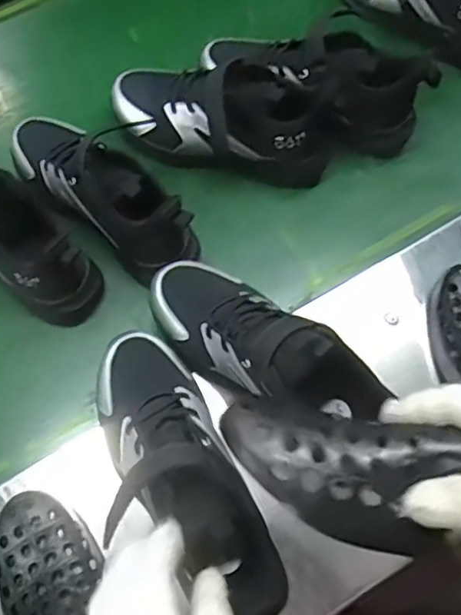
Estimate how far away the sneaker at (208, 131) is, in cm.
65.8
